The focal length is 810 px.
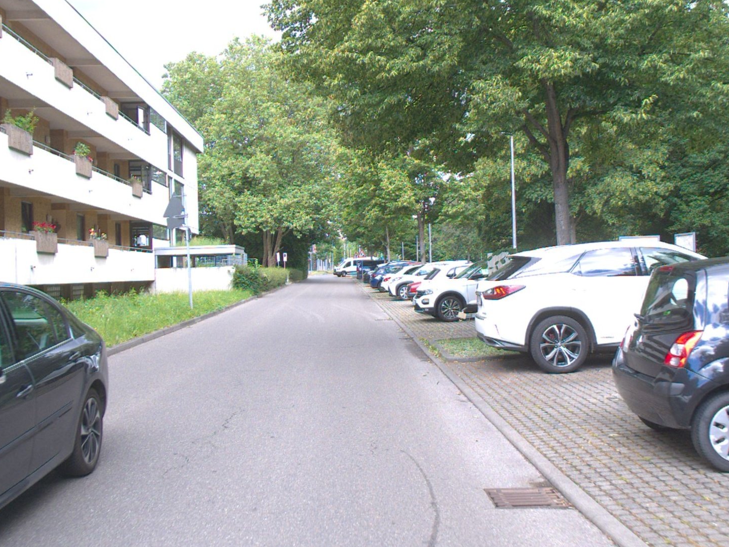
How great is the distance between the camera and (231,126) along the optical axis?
238ft

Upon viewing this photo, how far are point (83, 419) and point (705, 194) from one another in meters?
48.0

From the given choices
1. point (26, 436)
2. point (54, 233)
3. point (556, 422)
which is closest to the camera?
point (26, 436)

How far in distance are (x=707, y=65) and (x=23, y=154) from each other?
60.2 feet

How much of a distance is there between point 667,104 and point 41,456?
440 inches

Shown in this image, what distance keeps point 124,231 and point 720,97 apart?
3252 centimetres

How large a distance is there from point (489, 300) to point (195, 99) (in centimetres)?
6813

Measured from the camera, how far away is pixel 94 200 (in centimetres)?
3014

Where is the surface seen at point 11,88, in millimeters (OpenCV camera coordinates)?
(-10578, -5277, 24182)

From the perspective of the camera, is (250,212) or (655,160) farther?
(250,212)

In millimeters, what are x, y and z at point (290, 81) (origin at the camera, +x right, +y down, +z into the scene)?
(-1360, -3350, 14818)

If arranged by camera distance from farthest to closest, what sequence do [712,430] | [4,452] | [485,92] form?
[485,92]
[712,430]
[4,452]

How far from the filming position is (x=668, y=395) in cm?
598

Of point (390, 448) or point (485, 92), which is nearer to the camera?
point (390, 448)

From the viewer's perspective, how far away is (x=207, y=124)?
74.1 metres

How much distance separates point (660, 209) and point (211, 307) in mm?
26409

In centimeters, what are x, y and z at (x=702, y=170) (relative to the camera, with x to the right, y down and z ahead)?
(1731, -501, 4177)

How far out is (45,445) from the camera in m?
4.87

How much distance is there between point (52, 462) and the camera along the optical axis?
5258 millimetres

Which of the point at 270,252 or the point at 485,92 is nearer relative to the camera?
the point at 485,92

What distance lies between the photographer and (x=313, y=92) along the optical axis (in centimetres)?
1437

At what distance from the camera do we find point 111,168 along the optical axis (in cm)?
3773

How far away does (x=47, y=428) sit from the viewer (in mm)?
4871
